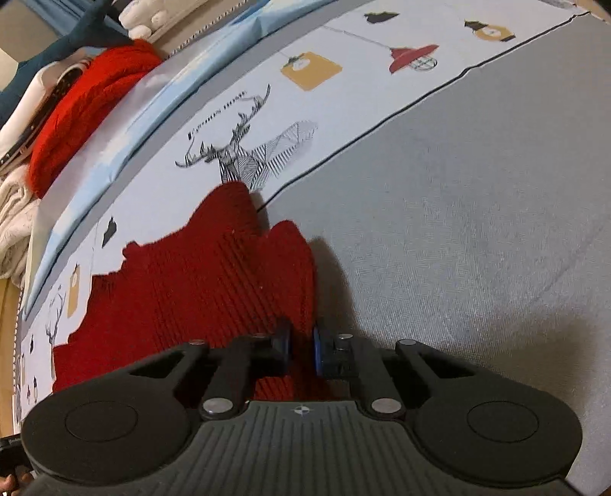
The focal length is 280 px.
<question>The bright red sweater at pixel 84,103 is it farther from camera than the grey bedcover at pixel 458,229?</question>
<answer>Yes</answer>
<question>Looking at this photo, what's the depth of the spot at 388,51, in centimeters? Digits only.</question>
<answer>28.8</answer>
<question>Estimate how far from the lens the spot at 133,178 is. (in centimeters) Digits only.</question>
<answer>49.7</answer>
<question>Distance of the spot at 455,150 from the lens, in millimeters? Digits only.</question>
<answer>200</answer>
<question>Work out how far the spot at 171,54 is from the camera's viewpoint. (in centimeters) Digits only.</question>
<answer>89.5</answer>
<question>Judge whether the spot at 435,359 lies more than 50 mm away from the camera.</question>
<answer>Yes</answer>
